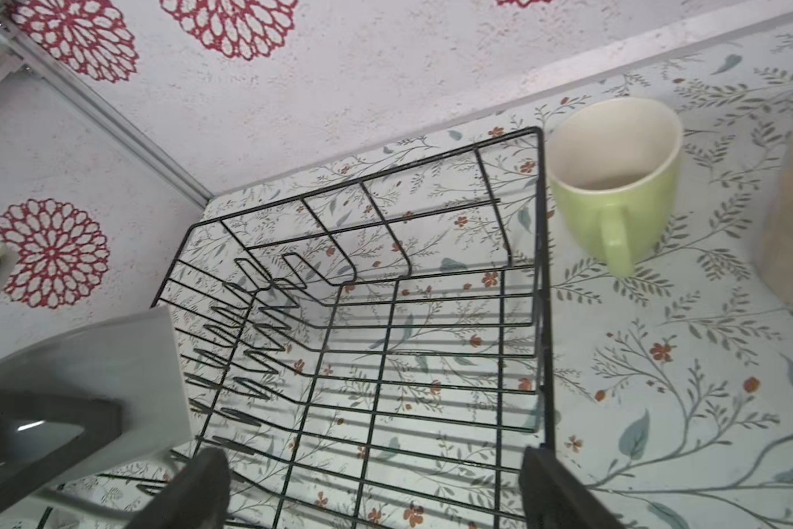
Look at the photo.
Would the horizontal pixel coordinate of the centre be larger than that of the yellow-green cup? no
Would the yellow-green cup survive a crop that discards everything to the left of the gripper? yes
